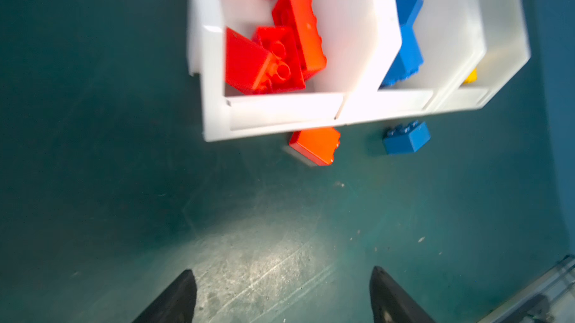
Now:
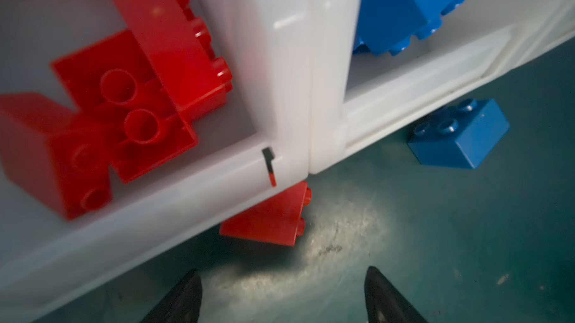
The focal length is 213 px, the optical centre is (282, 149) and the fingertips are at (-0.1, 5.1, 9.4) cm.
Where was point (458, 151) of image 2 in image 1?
[409, 140]
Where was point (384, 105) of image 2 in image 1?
[385, 98]
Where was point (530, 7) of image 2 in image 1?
[440, 80]
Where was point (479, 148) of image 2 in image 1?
[417, 142]
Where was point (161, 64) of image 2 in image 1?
[306, 47]
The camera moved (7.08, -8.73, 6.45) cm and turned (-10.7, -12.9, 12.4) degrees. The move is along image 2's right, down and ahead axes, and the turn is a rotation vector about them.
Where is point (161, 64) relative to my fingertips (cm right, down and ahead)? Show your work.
In image 1: (306, 47)
Lens distortion: small
Without the rotation = (306, 47) rotated by (10.7, 12.9, -12.4) degrees = (331, -22)
Parallax in x = 331 - 161 = 170 px
Pixels from centre = 331 - 282 = 49 px
Depth = (focal length · move right - pixels from centre · move ahead) / parallax = (213 · 7.08 - 49 · 6.45) / 170 = (1508.04 - 316.05) / 170 = 1191.99 / 170 = 7.0 cm
Right of the camera ≈ -4.0 cm
Down from the camera ≈ -2.6 cm
Offset = (right, down, depth) - fingertips = (-4.0, -2.6, 7.0) - (-0.1, 5.1, 9.4) = (-3.9, -7.7, -2.4) cm
Between the fingers? no
